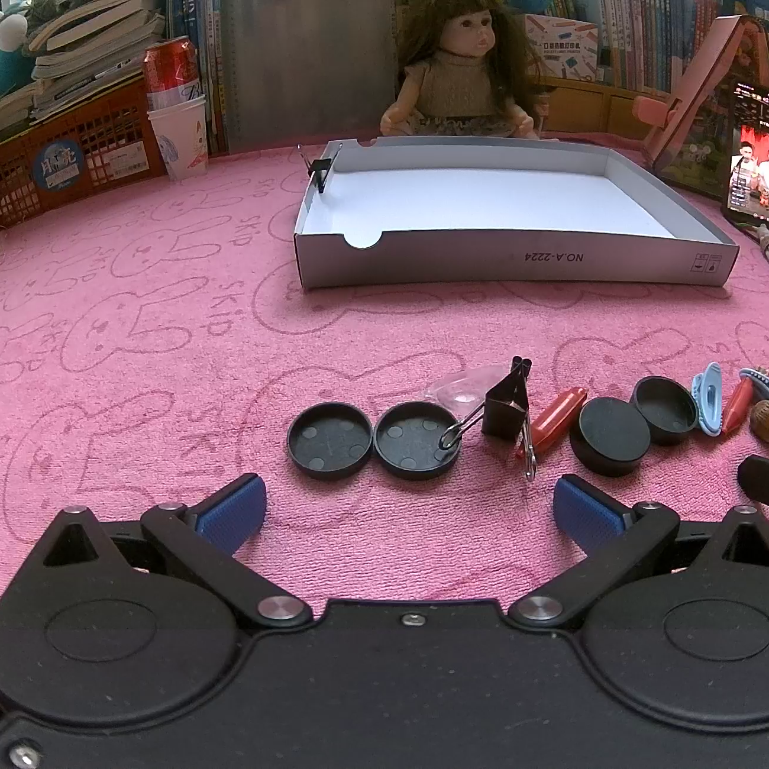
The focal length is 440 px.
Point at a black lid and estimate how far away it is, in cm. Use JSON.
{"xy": [330, 439], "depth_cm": 17.2}
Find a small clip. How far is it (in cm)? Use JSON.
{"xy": [768, 391], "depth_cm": 17.6}
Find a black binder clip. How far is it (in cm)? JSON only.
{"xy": [317, 169], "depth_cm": 31.9}
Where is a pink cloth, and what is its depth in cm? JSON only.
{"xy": [136, 354], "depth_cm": 21.6}
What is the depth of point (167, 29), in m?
0.377
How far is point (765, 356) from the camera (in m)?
0.215
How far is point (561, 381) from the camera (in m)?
0.200
